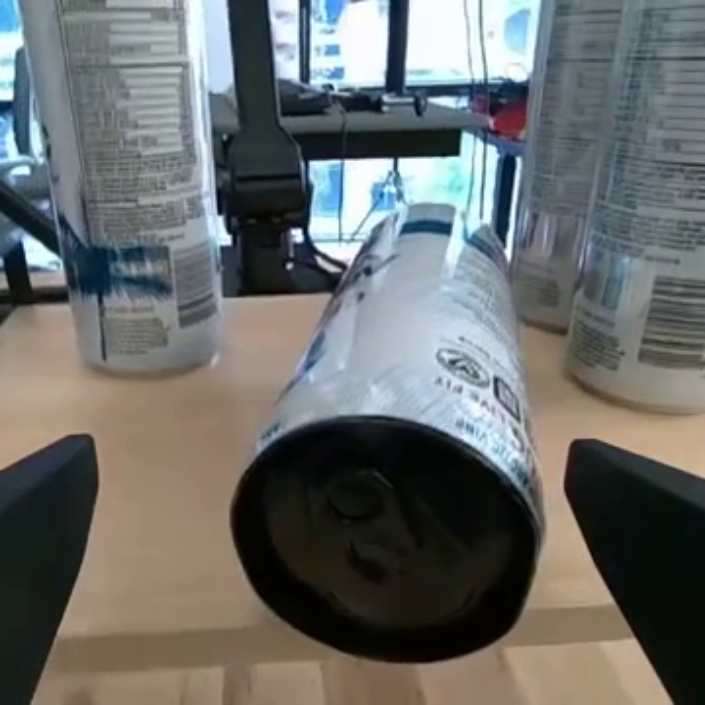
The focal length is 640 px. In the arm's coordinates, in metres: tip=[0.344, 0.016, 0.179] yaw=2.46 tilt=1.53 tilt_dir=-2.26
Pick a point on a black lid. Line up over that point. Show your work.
Black lid: pixel (386, 535)
Going straight down, the gripper lands at: (350, 459)
Gap right in the picture ≈ 0.008 m
Gap up in the picture ≈ 0.001 m
Picture right, in the arm's axes = (cos(yaw), sin(yaw)) = (cos(2.46), sin(2.46)) = (-0.777, 0.630)
Picture up, in the arm's axes = (-sin(yaw), cos(yaw)) = (-0.630, -0.777)
Move = gap right * picture right + gap up * picture up = 0.008 * (-0.777, 0.630) + 0.001 * (-0.630, -0.777) = (-0.007, 0.004) m
Target = tip + move = (0.344, 0.016) + (-0.007, 0.004) = (0.337, 0.020) m
Distance to move = sqrt((-0.007)^2 + 0.004^2) = 0.008 m
Lined up before moving (within 0.02 m)? 0.008 < 0.02, so yes
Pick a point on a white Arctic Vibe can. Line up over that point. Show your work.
White Arctic Vibe can: pixel (578, 32)
Going straight down, the gripper lands at: (350, 459)
Gap right in the picture ≈ 0.091 m
Gap up in the picture ≈ 0.148 m
Picture right, in the arm's axes = (cos(yaw), sin(yaw)) = (cos(2.46), sin(2.46)) = (-0.777, 0.630)
Picture up, in the arm's axes = (-sin(yaw), cos(yaw)) = (-0.630, -0.777)
Move = gap right * picture right + gap up * picture up = 0.091 * (-0.777, 0.630) + 0.148 * (-0.630, -0.777) = (-0.164, -0.058) m
Target = tip + move = (0.344, 0.016) + (-0.164, -0.058) = (0.180, -0.042) m
Distance to move = sqrt((-0.164)^2 + (-0.058)^2) = 0.174 m
Lined up before moving (within 0.02 m)? 0.174 >= 0.02, so no
